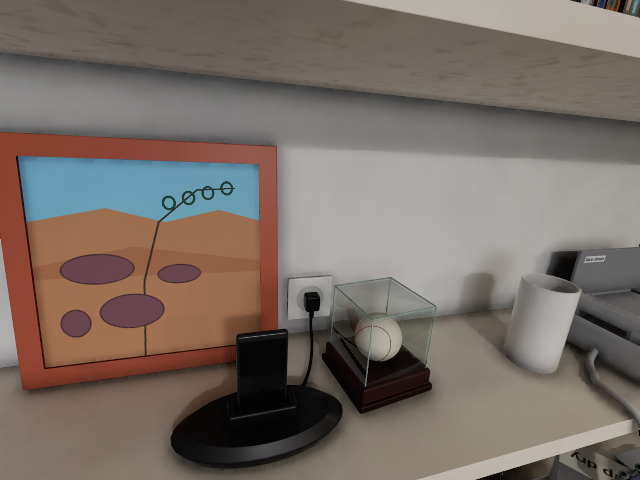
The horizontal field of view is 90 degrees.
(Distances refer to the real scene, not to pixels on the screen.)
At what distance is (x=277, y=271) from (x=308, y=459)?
0.258 metres

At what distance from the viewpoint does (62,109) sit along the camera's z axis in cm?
41.7

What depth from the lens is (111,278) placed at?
0.456 m

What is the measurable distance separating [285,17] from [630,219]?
3.241 ft

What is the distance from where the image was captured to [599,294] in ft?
2.394

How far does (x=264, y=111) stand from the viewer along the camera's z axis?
19.14 inches

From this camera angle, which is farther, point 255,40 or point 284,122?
point 284,122

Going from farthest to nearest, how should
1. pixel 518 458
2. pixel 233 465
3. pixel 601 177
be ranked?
1. pixel 601 177
2. pixel 518 458
3. pixel 233 465

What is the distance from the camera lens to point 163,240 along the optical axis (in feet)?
1.535

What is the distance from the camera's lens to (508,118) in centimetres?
61.2

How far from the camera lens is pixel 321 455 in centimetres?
37.7

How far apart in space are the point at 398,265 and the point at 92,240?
51.3 centimetres

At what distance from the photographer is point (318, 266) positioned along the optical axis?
589mm

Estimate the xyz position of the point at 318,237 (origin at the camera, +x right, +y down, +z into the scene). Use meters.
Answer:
(-0.003, -0.004, 0.572)

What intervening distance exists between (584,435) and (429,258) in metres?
0.345

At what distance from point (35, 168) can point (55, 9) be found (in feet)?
0.843

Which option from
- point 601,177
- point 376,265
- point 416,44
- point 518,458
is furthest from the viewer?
point 601,177

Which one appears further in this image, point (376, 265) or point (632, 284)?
point (632, 284)

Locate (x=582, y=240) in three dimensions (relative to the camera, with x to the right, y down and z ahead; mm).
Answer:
(632, 1, 771)

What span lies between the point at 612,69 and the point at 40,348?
2.457 feet

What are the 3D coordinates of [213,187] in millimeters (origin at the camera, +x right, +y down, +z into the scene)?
(-158, -78, 476)

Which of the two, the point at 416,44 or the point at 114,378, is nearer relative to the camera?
the point at 416,44

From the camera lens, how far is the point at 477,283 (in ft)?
2.344
